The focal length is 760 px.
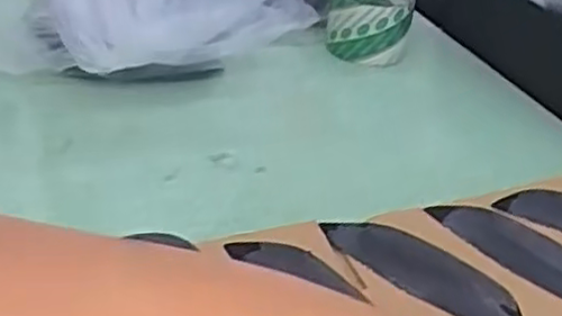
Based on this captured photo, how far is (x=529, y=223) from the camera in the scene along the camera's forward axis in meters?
0.501

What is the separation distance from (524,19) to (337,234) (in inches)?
13.64

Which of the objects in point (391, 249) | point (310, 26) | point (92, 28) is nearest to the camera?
point (391, 249)

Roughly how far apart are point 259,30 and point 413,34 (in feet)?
0.562

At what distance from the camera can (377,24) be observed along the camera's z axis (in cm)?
71.8

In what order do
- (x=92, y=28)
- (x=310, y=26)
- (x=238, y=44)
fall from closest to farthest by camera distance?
(x=92, y=28)
(x=238, y=44)
(x=310, y=26)

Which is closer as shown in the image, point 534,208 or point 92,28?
point 534,208

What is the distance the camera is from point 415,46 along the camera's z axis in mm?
752

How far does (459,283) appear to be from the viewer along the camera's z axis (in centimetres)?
44.3

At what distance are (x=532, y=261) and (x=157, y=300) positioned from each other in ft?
1.004

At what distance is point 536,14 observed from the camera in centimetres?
68.8

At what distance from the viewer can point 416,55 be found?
75.7 centimetres

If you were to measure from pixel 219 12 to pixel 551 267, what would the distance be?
0.329 m

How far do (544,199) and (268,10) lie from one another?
0.291 metres

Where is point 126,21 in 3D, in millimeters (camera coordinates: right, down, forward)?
(-117, -104, 592)

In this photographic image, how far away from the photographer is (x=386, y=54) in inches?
29.34

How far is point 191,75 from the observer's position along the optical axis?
2.237 ft

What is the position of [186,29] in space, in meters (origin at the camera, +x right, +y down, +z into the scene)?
(-0.074, -0.102, 0.610)

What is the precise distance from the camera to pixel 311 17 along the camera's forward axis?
2.497 feet

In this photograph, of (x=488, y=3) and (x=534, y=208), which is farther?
(x=488, y=3)

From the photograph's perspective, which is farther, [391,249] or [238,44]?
[238,44]

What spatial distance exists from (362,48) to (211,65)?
0.158 meters

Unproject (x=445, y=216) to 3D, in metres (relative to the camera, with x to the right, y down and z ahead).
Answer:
(0.111, 0.040, 0.507)
